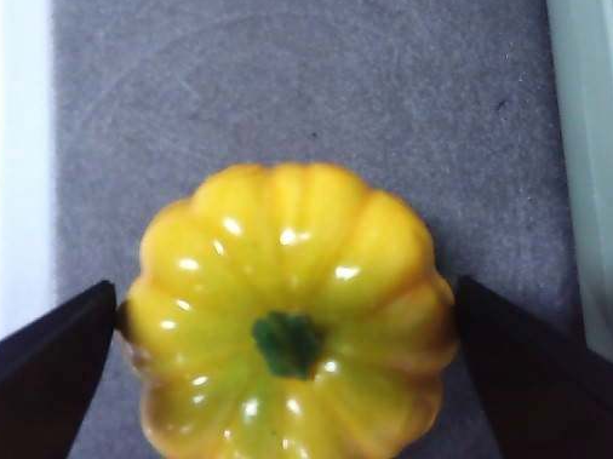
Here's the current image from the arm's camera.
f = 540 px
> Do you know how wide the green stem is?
12 millimetres
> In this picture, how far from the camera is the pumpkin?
105 millimetres
